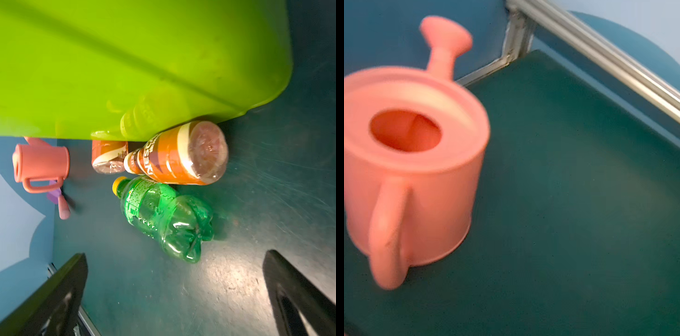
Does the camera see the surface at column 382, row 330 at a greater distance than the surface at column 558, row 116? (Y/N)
N.
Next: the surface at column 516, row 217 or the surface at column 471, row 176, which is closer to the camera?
The surface at column 471, row 176.
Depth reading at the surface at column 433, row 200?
About 24.3 cm.
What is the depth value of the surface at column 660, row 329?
About 29.1 cm.
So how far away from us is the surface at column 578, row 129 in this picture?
About 46.9 cm.
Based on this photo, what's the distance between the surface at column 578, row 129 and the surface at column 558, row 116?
About 3.5 cm.
